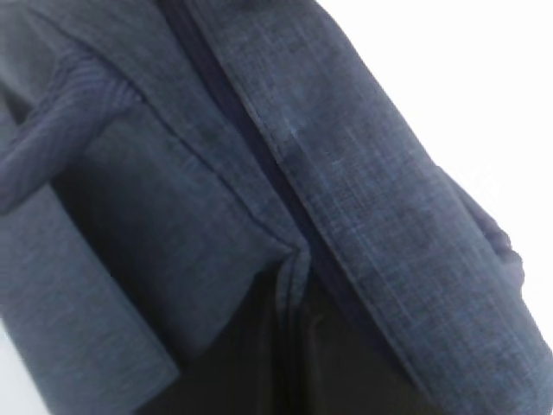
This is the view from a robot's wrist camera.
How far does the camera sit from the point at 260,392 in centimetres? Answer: Maybe 6.6 centimeters.
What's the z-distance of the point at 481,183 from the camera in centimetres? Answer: About 37.9 centimeters.
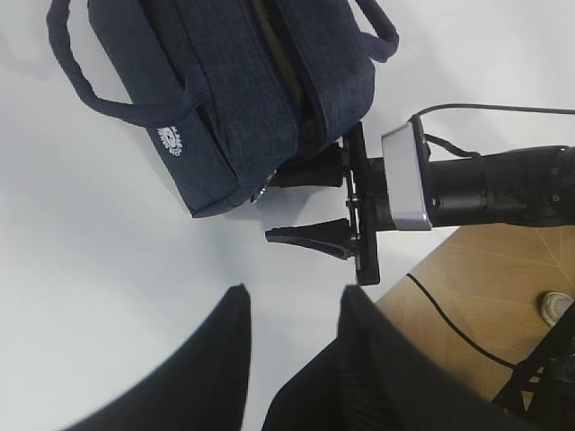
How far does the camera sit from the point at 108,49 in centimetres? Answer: Maybe 38.5 centimeters.
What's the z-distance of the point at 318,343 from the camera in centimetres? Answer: About 44.9 centimeters.
